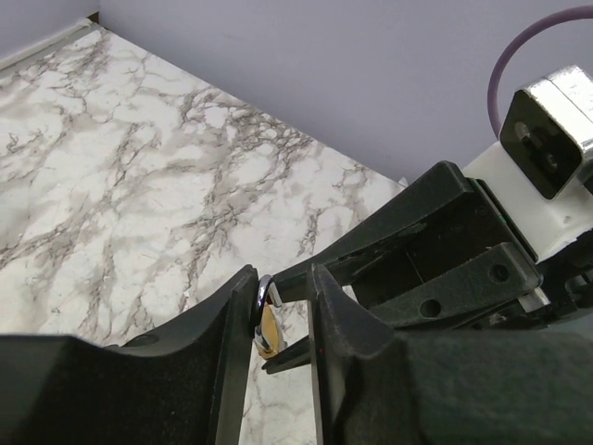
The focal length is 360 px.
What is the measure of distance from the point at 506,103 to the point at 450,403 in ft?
2.138

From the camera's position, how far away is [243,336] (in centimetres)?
10.9

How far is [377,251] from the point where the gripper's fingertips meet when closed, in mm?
66

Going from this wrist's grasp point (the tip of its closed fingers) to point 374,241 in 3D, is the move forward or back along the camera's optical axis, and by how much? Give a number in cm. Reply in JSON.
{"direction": "forward", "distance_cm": 3.4}

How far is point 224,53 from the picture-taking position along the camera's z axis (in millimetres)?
662

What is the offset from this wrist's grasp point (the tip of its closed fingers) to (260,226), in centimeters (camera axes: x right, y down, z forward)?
(-4.9, -2.0, 37.3)

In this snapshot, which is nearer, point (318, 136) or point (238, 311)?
point (238, 311)

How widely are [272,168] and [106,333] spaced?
1.117 ft

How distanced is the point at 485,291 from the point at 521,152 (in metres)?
0.067

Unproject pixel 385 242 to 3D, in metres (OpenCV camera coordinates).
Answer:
(0.044, 0.008, 0.185)

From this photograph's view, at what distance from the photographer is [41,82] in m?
0.538

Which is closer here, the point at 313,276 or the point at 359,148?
the point at 313,276

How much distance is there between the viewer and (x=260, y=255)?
1.629 feet

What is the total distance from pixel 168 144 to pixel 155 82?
145 mm

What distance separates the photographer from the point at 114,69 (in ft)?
1.976

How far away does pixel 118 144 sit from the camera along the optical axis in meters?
0.521

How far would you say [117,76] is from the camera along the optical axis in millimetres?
596

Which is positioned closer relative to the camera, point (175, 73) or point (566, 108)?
point (566, 108)

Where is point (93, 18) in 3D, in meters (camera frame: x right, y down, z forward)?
(-0.394, -0.398, 0.684)

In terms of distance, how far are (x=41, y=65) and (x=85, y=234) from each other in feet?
1.057

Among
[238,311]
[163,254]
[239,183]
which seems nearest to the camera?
[238,311]

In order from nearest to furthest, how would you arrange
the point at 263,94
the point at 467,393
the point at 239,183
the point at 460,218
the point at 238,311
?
the point at 467,393, the point at 238,311, the point at 460,218, the point at 239,183, the point at 263,94

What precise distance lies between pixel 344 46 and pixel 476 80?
0.213m

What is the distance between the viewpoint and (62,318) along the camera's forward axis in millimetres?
375

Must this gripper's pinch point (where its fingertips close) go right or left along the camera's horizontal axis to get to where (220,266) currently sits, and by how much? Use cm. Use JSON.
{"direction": "left", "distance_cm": 9.4}

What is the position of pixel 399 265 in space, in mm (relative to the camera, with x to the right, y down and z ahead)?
(57, 22, 208)

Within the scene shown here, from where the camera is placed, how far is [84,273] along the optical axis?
1.335 feet
